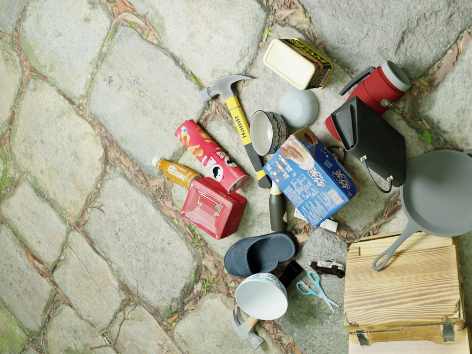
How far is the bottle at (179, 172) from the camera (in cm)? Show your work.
Opposite edges: (155, 156), (199, 178)
True size parallel to the image plane ≈ 14.8 cm
Size in pixels = √((199 − 155)² + (178 − 156)²) = 49 px
Focal length ≈ 450 px
Distance from the camera = focal length × true size / size in pixels = 450 × 14.8 / 49 = 135.9 cm
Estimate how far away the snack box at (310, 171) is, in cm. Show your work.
Opposite edges: (283, 143), (338, 209)
True size parallel to the image plane ≈ 21.1 cm
Size in pixels = √((338 − 283)² + (209 − 143)²) = 86 px
Distance from the camera = focal length × true size / size in pixels = 450 × 21.1 / 86 = 110.4 cm
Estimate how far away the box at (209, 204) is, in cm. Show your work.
Opposite edges: (187, 193), (239, 223)
True size parallel to the image plane ≈ 17.2 cm
Size in pixels = √((239 − 187)² + (223 − 193)²) = 60 px
Distance from the camera = focal length × true size / size in pixels = 450 × 17.2 / 60 = 129.0 cm
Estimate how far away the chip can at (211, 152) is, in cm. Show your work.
Opposite edges: (181, 125), (240, 187)
True size parallel to the image plane ≈ 24.2 cm
Size in pixels = √((240 − 181)² + (187 − 125)²) = 86 px
Distance from the camera = focal length × true size / size in pixels = 450 × 24.2 / 86 = 126.6 cm
